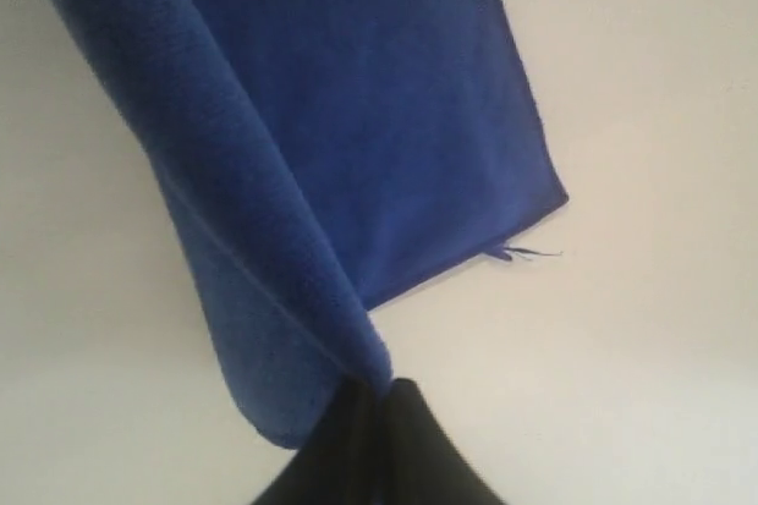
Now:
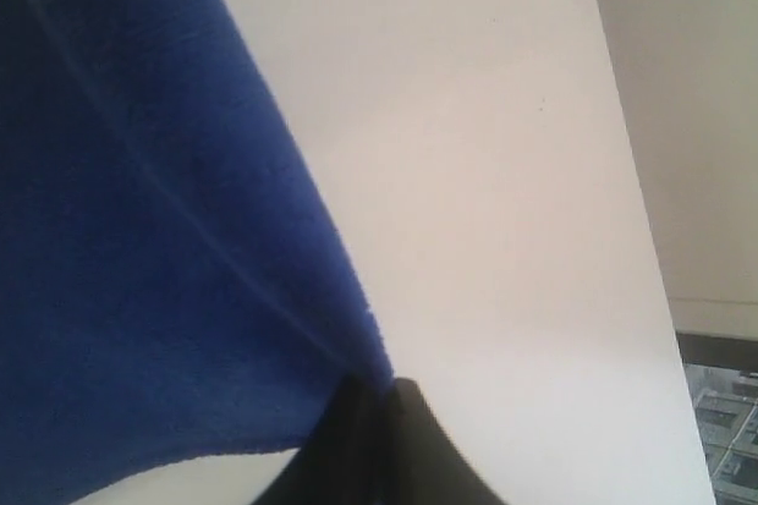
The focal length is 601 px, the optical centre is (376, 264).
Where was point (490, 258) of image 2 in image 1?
[685, 205]
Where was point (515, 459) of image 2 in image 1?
[707, 380]
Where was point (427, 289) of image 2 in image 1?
[636, 221]
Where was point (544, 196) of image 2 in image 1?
[728, 160]
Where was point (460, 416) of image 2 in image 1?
[662, 331]
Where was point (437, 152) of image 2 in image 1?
[643, 113]
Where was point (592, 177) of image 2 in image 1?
out of view
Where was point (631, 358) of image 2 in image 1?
out of view
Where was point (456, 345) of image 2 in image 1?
[659, 271]
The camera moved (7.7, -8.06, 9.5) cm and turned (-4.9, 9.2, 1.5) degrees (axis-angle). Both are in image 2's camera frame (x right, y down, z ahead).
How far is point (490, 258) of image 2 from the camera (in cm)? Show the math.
Match in image 1: (685, 205)
Lens distortion: small
With the camera's turn undone = (685, 205) rotated by (4.9, -9.2, -1.5) degrees = (572, 152)
Parallax in y = 152 − 258 = -106 px
Pixels from centre = 152 − 264 = -112 px
Depth = (focal length × move down − pixels from centre × move ahead) / parallax = (601 × (-8.06) − (-112) × 9.5) / (-106) = (-4844.06 − (-1064)) / (-106) = -3780.06 / (-106) = 35.7 cm
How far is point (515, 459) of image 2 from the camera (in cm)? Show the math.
Match in image 1: (707, 380)
Lens distortion: small
With the camera's turn undone = (707, 380) rotated by (4.9, -9.2, -1.5) degrees = (590, 314)
Parallax in y = 314 − 459 = -145 px
Pixels from centre = 314 − 264 = 50 px
Depth = (focal length × move down − pixels from centre × move ahead) / parallax = (601 × (-8.06) − 50 × 9.5) / (-145) = (-4844.06 − 475) / (-145) = -5319.06 / (-145) = 36.7 cm
